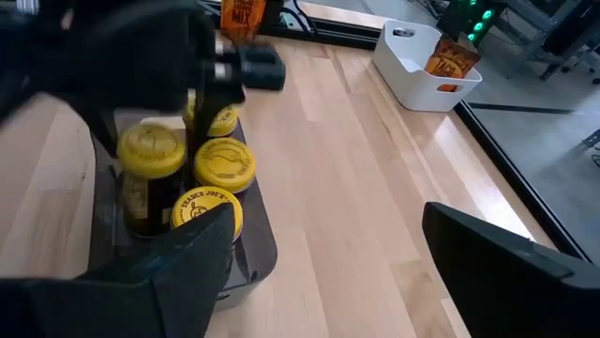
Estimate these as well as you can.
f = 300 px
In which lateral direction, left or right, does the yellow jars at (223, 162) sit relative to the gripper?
Left

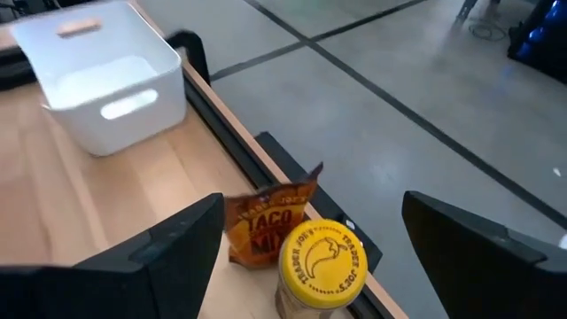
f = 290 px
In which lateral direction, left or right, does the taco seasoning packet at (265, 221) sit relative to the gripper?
Left

